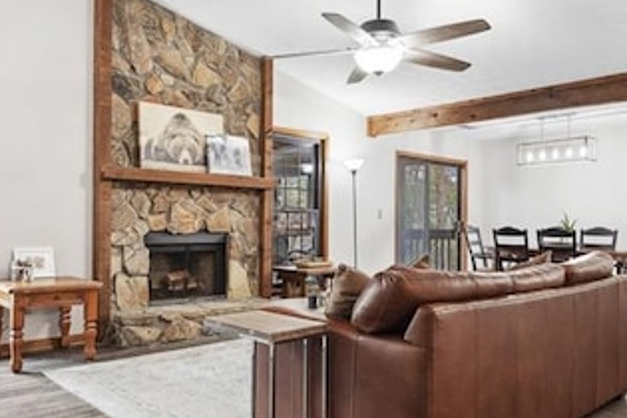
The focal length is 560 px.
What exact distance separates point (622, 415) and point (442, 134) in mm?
6130

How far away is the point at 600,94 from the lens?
5583 millimetres

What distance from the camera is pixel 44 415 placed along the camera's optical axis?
319cm

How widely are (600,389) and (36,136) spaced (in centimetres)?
461

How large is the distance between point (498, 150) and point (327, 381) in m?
8.12

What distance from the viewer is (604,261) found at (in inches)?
139

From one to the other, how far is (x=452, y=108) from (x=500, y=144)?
339 centimetres

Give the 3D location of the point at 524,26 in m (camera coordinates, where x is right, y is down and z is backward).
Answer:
(1.73, -1.49, -4.78)

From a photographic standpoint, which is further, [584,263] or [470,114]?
[470,114]

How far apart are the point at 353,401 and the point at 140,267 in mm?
3481

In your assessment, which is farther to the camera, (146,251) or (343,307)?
(146,251)

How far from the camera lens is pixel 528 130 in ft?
29.9

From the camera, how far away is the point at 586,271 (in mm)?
3319

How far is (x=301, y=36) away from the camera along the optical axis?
5786 millimetres

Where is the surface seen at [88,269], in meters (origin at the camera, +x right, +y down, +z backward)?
(-2.05, 0.56, -5.03)

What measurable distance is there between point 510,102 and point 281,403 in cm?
465

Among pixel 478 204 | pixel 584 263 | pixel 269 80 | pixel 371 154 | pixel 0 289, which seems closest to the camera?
pixel 584 263

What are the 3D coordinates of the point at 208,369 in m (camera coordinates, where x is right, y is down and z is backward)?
(-0.81, 1.22, -4.22)

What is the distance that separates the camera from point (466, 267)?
31.4ft

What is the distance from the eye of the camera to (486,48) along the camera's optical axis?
522cm

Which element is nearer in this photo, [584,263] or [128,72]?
[584,263]

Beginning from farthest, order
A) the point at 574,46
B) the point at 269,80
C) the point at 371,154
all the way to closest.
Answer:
the point at 371,154
the point at 269,80
the point at 574,46

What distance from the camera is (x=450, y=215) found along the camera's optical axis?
9.34m
